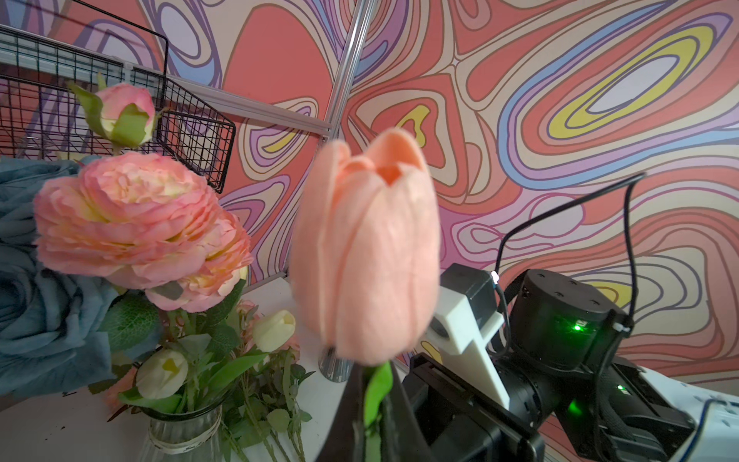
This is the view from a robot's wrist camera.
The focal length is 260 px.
Seen from the camera, the bud at <124, 108> lies at a depth of 13.4 centimeters.
The distance from the camera to the vase at <184, 432> is 28.0 centimeters.
Between the point at <271, 120> and the ruffled bloom at <132, 220>, the more distant from the lens is the point at <271, 120>.
Measured from the camera, the point at <375, 366> is 7.5 centimeters away.
The point at <500, 105> is more remote from the camera than the point at <133, 147> by 39.9 centimeters.
Relative to the camera, the point at <669, 320> sits at a depth of 48.5 centimeters.
The photo places the point at <288, 70> at a depth of 55.6 centimeters.
